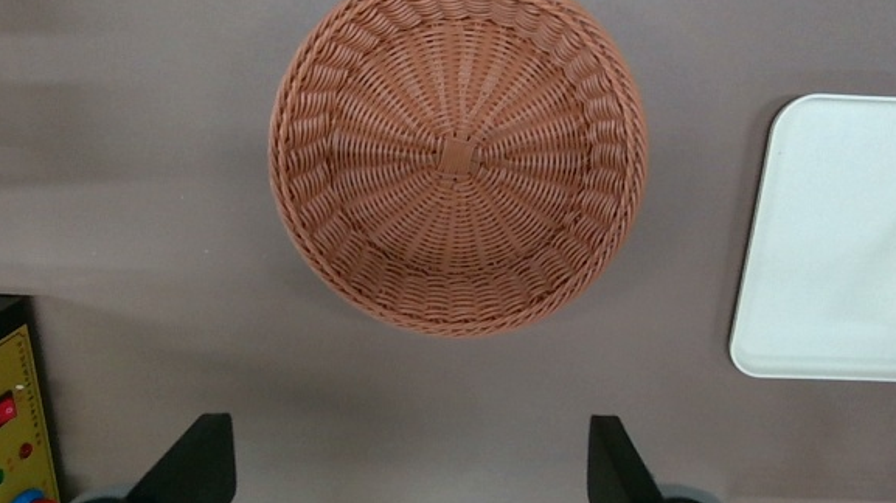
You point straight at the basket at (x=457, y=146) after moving 1.1 cm right and 6.5 cm up.
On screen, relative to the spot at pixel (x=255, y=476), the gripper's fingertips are higher.
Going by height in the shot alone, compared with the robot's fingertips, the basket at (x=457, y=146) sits higher.
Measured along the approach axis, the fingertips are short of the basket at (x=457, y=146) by 35.4 cm.
